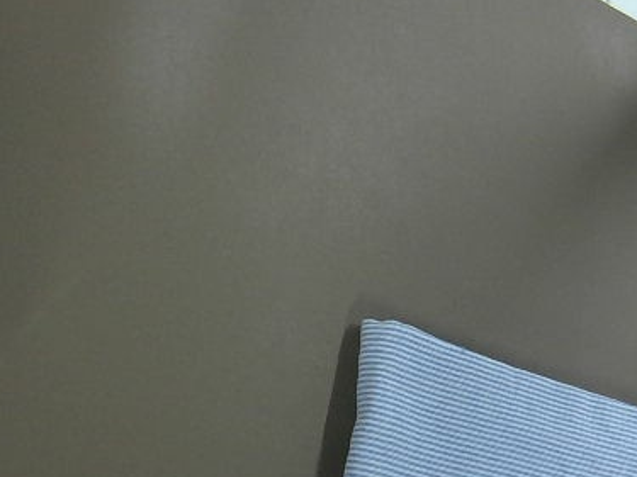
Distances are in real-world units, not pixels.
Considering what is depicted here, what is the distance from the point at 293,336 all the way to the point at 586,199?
0.201m

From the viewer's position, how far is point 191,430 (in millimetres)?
288

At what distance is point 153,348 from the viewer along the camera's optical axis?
288mm

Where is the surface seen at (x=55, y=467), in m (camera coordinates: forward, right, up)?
(0.260, -0.089, -0.078)

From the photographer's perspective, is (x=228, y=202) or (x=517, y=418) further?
(x=517, y=418)

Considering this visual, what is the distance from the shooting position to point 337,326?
1.094 feet

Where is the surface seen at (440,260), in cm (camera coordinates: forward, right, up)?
(37.2, 5.7, -1.0)

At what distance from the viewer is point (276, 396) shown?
310 mm

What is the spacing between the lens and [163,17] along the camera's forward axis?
1.076 ft

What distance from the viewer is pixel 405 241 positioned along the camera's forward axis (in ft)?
1.192

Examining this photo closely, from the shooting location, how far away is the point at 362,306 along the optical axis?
34.3cm

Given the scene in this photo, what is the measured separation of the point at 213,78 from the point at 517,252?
0.173m

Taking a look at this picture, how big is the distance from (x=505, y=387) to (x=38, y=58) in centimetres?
24.7

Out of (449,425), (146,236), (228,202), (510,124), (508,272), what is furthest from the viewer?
(510,124)

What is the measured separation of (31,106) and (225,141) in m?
0.078

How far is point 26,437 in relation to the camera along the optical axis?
25.8cm

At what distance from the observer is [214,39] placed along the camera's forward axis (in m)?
0.338

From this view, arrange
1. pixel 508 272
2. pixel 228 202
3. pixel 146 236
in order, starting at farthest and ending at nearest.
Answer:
pixel 508 272
pixel 228 202
pixel 146 236

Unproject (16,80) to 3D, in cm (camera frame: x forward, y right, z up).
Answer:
(28.8, -11.1, 5.8)

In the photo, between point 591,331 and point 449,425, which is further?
point 591,331

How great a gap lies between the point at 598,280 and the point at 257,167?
202mm

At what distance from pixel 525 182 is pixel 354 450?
0.175 m
